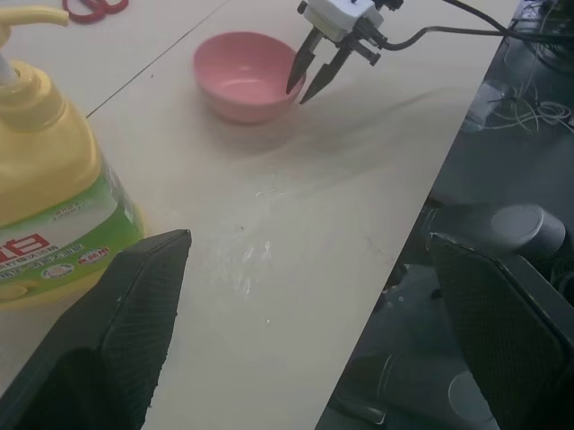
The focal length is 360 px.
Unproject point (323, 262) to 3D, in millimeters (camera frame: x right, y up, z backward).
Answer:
(36, -46, -345)

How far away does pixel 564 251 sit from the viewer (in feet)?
1.385

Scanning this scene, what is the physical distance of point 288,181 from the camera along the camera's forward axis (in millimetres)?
382

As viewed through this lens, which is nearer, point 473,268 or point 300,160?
point 473,268

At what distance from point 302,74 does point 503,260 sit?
0.348m

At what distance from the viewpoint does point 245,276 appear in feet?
1.099

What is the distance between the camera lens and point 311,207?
0.371 meters

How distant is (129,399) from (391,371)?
48.5cm

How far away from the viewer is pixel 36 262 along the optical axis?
237mm

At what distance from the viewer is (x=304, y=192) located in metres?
0.378

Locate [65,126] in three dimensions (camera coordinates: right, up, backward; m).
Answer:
(-0.121, 0.049, -0.190)

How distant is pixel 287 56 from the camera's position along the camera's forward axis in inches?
16.35

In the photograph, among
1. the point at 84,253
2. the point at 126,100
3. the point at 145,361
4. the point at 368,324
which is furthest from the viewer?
the point at 126,100

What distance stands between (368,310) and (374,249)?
6.2cm

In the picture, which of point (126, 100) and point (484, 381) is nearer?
point (484, 381)

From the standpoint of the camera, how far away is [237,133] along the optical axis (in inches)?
15.98

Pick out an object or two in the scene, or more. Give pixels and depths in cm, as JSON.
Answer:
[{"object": "bottle", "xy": [44, 170], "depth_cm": 18.6}]

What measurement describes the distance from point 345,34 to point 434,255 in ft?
0.928
